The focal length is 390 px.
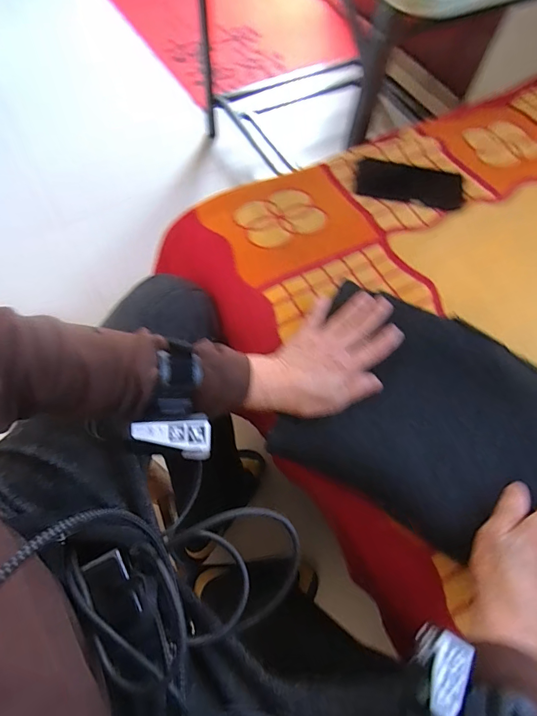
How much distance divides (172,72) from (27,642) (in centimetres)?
184.6

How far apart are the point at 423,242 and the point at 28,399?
1.744ft

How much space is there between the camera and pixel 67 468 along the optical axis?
403 millimetres

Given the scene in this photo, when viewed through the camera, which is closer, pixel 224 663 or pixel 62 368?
pixel 62 368

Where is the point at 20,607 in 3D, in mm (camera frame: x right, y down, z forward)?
(-133, 133, 211)

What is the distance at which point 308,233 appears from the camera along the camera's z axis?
56.9 cm

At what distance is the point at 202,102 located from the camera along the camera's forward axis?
1.446 metres

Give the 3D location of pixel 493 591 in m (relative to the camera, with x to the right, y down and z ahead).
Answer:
(0.182, 0.189, 0.319)

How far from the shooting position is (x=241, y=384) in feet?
1.179

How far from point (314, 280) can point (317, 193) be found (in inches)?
6.48

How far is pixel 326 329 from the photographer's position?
1.435 feet

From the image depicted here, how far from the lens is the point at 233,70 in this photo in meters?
1.488

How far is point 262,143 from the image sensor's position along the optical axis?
129.3 cm

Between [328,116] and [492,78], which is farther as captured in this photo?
[328,116]

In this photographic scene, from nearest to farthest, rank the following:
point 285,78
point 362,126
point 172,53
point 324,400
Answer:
point 324,400 → point 362,126 → point 285,78 → point 172,53

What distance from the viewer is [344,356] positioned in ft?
1.374

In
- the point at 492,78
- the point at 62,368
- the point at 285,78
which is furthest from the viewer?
the point at 285,78

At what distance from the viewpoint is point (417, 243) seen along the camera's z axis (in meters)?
0.574

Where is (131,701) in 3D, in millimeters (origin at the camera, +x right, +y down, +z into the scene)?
(-92, 230, 263)

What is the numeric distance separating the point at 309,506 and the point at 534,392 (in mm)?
497

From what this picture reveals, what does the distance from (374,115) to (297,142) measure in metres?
0.890

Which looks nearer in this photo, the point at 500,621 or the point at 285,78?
the point at 500,621

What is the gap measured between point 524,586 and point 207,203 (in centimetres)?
58.9
